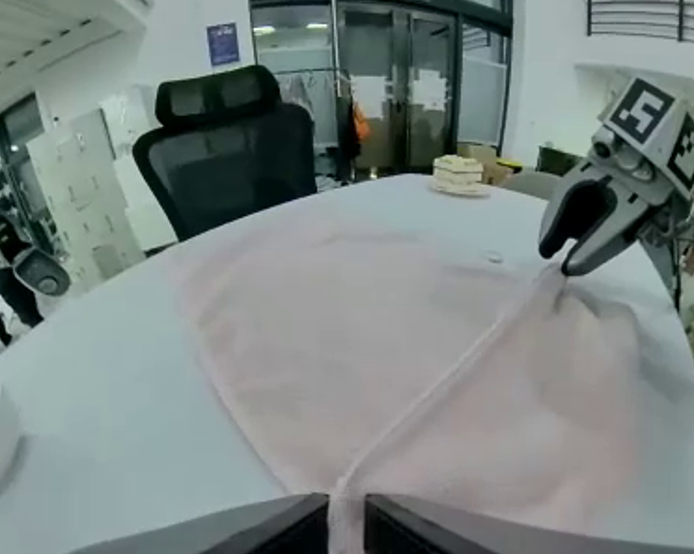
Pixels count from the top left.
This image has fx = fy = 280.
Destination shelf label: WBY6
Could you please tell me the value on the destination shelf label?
WBY6
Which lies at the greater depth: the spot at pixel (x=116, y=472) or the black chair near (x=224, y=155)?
black chair near (x=224, y=155)
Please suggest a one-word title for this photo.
Folding
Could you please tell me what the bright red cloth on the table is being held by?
The cloth is actually pale pink, and grippers are holding it.
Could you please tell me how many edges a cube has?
Twelve edges
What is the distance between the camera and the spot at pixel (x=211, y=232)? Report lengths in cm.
47.1
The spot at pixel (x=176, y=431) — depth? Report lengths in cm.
14.5
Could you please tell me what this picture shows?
A pale pink cloth lies on a white table, held by grippers at the bottom and the right, with an office chair and glass doors behind.
